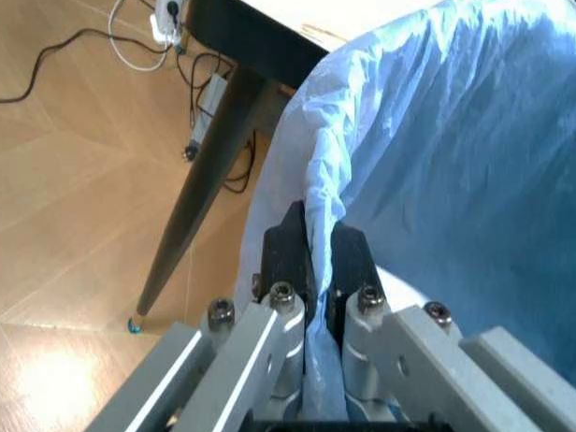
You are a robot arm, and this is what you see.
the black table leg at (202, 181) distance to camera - 397mm
